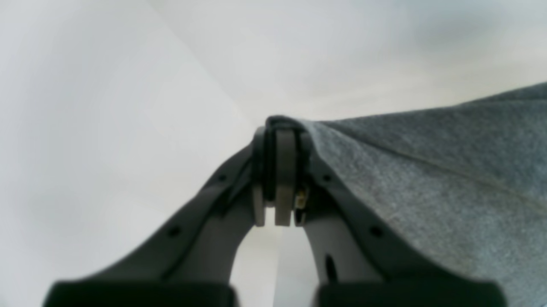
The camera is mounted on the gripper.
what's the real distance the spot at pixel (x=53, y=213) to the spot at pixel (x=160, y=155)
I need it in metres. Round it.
0.22 m
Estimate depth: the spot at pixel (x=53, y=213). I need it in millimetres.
393 mm
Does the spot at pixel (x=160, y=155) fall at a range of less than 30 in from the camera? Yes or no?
yes
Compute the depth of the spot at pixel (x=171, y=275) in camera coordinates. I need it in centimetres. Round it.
5 cm
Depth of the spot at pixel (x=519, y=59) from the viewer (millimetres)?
529 mm
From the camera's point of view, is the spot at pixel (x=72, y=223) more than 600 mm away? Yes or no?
no
